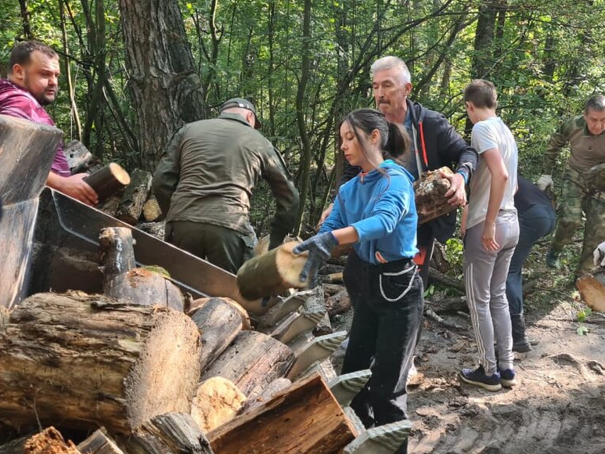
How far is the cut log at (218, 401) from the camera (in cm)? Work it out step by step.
Edge pixels: (194, 419), (235, 384)
True size ≈ 24.9 cm
Apparent size = sqrt((235 - 194)^2 + (419 - 384)^2) = 54 px
Focal length ≈ 670 px
Distance = focal length * true size / apparent size = 670 * 24.9 / 54 = 308.9 cm
